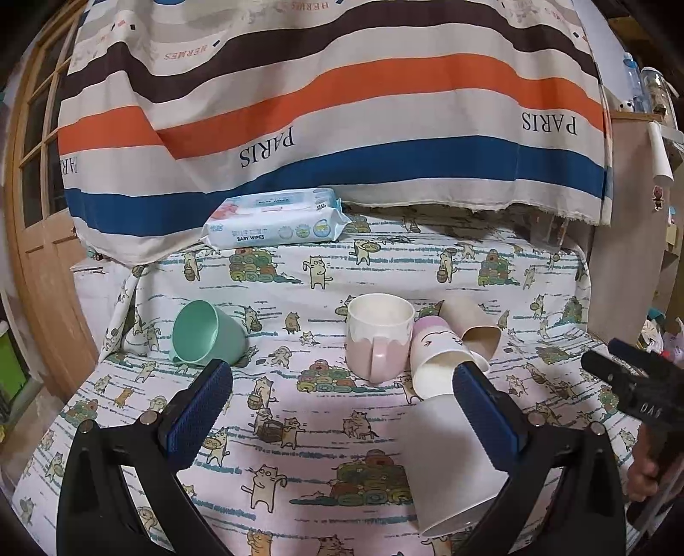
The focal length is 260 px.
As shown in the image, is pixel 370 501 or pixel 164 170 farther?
pixel 164 170

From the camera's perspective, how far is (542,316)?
430mm

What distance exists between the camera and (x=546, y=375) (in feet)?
0.977

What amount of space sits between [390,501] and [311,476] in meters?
0.076

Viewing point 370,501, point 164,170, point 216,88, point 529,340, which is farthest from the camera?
point 529,340

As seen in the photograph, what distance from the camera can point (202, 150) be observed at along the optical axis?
0.335 metres

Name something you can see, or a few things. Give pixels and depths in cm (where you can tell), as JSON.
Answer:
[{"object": "white paper cup", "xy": [449, 466]}, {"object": "cat-print tablecloth", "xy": [299, 449], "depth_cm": 22.6}, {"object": "tan cup", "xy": [470, 325], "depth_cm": 32.2}, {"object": "white-and-lilac cup", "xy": [436, 355]}, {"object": "upright pink mug", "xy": [378, 336], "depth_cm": 28.7}, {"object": "mint-green cup", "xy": [205, 334], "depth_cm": 35.6}]

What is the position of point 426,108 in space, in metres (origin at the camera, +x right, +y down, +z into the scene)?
(0.128, -0.264, 0.312)

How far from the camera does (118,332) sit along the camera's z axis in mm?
325

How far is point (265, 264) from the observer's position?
36.8 cm

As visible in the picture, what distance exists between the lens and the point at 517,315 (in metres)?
0.434

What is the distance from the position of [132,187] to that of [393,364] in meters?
0.443

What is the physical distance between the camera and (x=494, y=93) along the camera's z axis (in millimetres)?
257

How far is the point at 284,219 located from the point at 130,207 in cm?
24.7

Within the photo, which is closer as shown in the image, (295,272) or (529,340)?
(295,272)

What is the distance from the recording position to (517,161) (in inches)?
13.76

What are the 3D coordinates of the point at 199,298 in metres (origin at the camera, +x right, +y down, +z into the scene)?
(-0.227, 0.021, 0.380)

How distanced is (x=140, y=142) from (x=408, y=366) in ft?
1.658
